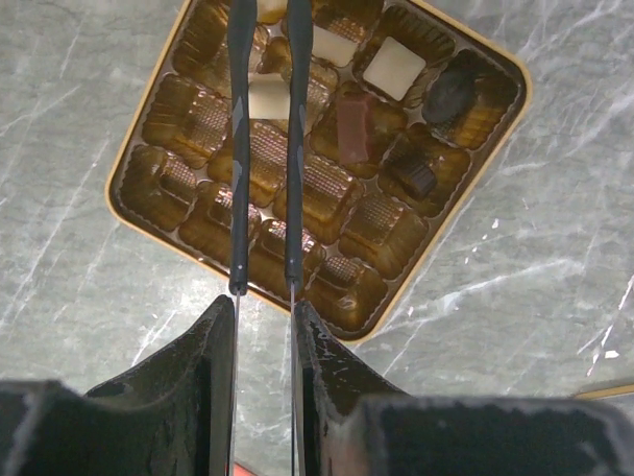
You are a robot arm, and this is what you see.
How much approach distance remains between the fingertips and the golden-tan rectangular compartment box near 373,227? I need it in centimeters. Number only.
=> 9.8
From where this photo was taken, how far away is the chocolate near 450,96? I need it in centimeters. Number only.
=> 24.6
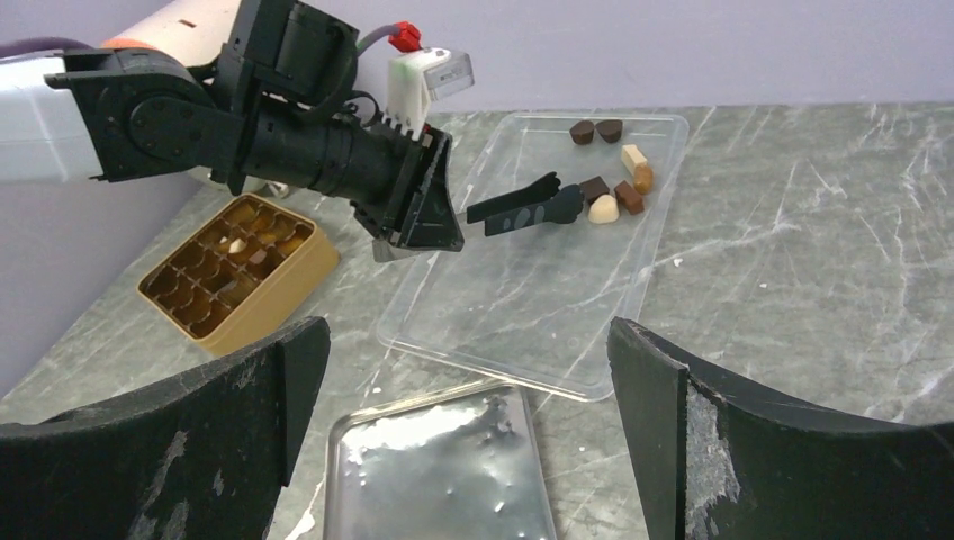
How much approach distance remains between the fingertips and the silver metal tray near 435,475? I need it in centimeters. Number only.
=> 4.7
